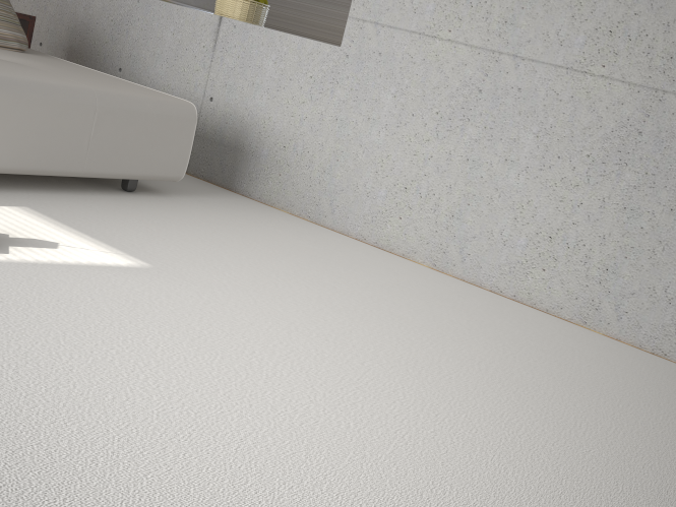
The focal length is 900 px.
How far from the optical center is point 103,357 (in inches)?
100

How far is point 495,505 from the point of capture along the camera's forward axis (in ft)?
7.25

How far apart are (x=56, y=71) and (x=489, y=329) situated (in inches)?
101

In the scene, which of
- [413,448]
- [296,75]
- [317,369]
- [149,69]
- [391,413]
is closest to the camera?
[413,448]

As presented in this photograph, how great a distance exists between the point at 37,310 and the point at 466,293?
7.34ft

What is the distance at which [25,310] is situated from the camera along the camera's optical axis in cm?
276

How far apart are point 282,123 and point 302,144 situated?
0.20 metres

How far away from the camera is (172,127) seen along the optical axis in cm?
476

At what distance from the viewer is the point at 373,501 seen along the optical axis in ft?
6.84

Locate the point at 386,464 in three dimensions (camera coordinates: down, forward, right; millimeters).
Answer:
(534, 2290, 125)

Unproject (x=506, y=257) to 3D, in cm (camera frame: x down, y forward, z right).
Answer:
(2, 454, 86)

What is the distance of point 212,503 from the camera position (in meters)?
1.92

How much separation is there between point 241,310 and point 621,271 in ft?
6.37

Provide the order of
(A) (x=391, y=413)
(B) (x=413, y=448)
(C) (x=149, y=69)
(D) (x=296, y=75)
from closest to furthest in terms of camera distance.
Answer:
(B) (x=413, y=448) < (A) (x=391, y=413) < (D) (x=296, y=75) < (C) (x=149, y=69)

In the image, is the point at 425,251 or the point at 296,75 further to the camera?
the point at 296,75

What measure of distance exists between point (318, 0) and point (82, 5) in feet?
14.2

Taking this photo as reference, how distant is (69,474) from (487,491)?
101 centimetres

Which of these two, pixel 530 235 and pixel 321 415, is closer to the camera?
pixel 321 415

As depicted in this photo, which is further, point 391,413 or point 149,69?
point 149,69

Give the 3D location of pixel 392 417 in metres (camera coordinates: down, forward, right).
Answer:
(0.47, 2.61, 0.16)

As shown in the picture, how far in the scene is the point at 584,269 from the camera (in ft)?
14.1

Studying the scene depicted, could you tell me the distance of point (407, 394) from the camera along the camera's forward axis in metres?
2.82

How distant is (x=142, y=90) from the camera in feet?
15.9
